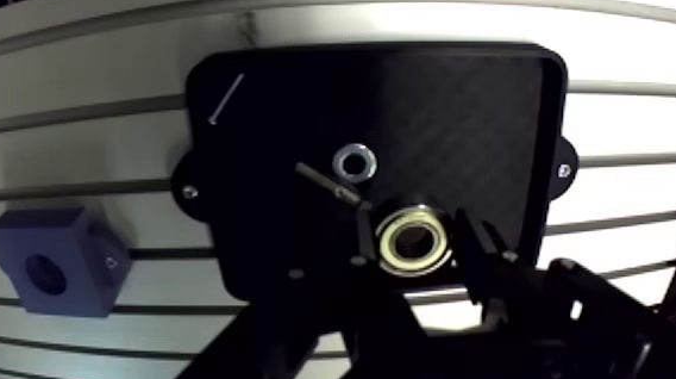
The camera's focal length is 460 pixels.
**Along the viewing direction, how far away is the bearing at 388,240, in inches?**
Approximately 7.2 in

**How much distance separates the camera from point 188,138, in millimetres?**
Approximately 246 mm

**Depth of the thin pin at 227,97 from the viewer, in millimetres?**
Approximately 230 mm

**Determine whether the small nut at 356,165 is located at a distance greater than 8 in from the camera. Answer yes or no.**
Yes

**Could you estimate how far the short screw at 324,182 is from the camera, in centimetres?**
Approximately 24.6 cm

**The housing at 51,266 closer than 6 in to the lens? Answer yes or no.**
No

